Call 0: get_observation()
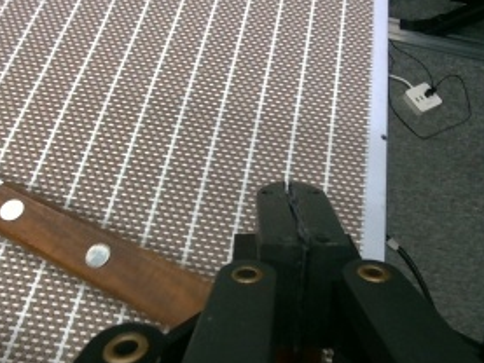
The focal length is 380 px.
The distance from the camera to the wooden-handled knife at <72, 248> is 89 millimeters.
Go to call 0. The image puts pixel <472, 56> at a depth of 1002 millimeters.
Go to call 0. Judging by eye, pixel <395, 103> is 934 millimeters from the camera.
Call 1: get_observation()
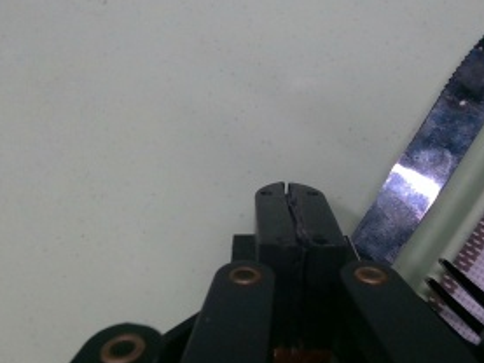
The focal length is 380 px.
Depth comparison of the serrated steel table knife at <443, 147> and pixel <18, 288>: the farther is pixel <18, 288>.
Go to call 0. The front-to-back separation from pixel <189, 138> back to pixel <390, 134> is 774 millimeters.
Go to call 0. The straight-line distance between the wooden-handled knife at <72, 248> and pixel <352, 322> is 64 millimeters.
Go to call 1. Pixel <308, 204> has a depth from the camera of 87 millimeters.
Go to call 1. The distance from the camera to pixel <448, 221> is 95 millimeters.
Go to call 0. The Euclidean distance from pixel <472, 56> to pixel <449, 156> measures 330 millimeters.
